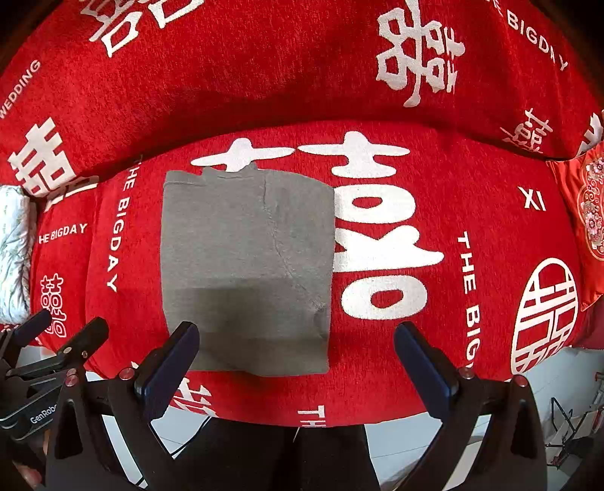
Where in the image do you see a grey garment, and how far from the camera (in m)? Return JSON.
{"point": [245, 264], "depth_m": 0.275}

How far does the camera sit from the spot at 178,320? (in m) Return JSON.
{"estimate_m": 0.275}

